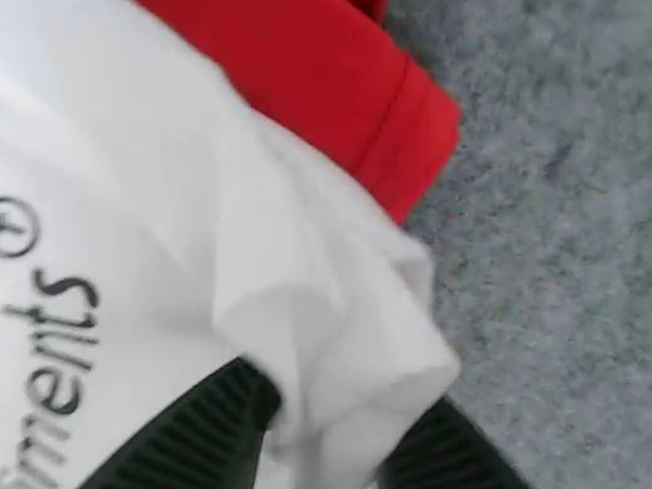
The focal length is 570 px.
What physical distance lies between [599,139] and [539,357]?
0.224 feet

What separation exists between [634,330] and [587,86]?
0.076 m

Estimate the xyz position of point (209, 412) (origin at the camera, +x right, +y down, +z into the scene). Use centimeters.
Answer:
(-2.1, 3.0, 10.3)

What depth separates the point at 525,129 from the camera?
0.534ft

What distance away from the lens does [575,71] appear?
15.9 cm

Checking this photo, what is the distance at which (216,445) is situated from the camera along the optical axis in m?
0.097

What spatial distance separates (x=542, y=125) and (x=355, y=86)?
0.207 feet

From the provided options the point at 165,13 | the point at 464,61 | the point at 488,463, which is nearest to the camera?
the point at 488,463

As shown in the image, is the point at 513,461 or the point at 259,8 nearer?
the point at 259,8

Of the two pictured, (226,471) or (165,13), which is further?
(165,13)

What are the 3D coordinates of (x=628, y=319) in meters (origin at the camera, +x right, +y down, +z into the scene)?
(0.094, 0.023, 0.173)

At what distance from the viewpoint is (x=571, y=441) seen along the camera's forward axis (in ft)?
0.601

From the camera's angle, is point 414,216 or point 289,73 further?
point 414,216

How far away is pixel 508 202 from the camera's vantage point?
0.549ft

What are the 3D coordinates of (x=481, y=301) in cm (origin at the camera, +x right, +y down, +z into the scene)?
(4.8, 1.8, 17.4)

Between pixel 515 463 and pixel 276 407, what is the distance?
108 mm

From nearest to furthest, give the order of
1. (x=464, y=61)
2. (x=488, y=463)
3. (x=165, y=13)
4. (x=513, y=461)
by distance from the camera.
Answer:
(x=488, y=463), (x=165, y=13), (x=464, y=61), (x=513, y=461)

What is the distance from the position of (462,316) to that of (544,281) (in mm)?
27

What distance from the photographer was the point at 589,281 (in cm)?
17.1

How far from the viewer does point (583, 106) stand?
160mm

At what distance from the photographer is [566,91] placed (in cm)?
16.0

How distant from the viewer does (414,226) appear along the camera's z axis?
170 mm

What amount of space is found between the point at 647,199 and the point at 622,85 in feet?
0.112
